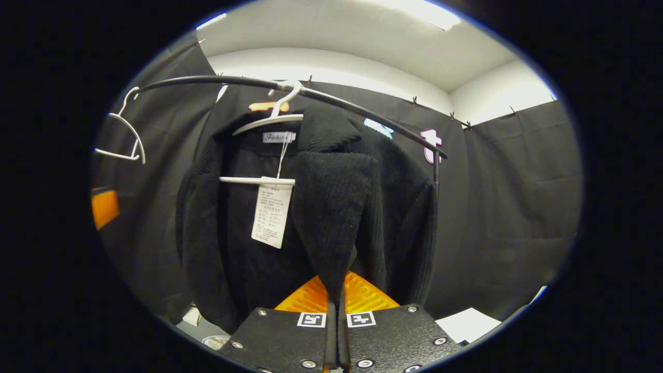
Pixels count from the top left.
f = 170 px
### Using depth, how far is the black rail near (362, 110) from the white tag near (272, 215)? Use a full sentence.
The white tag near (272, 215) lies at a distance from the black rail near (362, 110) of about 267 millimetres.

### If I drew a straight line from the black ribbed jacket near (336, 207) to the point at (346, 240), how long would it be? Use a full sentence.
Measured point to point, the black ribbed jacket near (336, 207) and the point at (346, 240) are 25 millimetres apart.

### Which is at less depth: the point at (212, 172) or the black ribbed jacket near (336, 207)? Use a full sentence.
The nearer to the camera, of the point at (212, 172) and the black ribbed jacket near (336, 207), is the black ribbed jacket near (336, 207).

